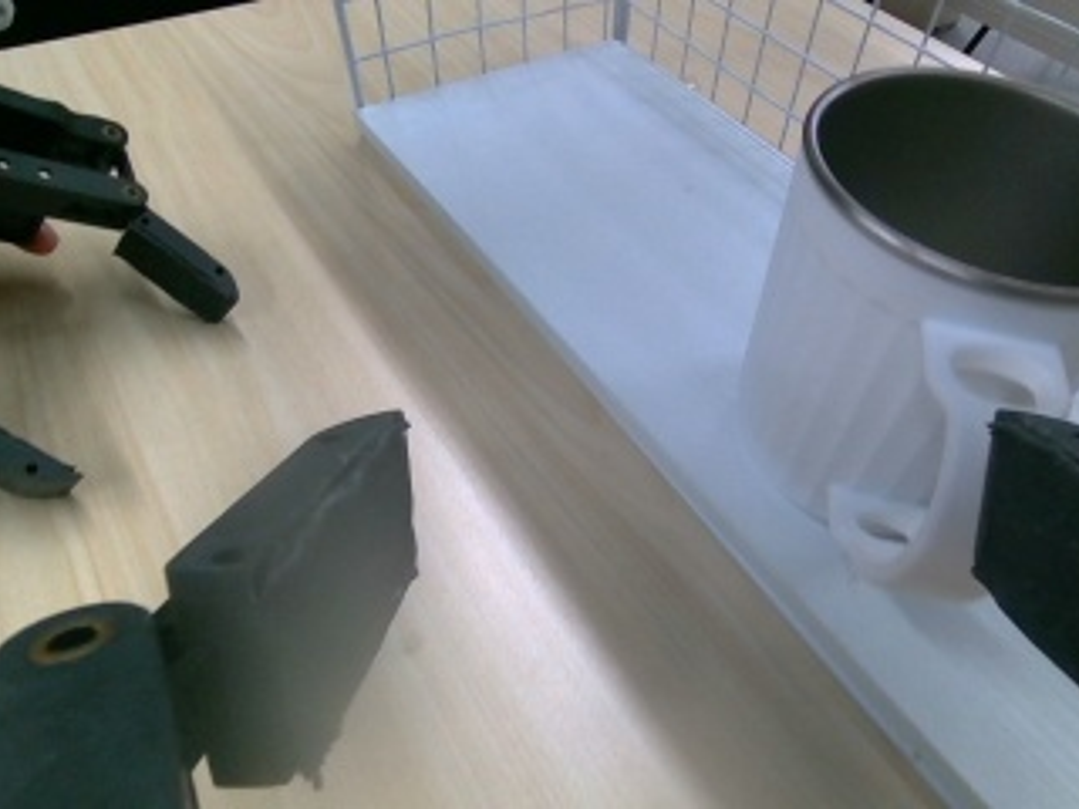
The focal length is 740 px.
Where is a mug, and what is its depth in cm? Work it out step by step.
Position in the image: (989, 237)
Edges: (797, 502), (1061, 99)
Size in pixels = √((1061 − 797)² + (502 − 99)²) = 482 px
Real size ≈ 12.5 cm
Depth = focal length × real size ÷ size in pixels = 740 × 12.5 ÷ 482 = 19.2 cm
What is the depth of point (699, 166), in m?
0.334
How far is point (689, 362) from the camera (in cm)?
25.6
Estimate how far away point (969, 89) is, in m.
0.190
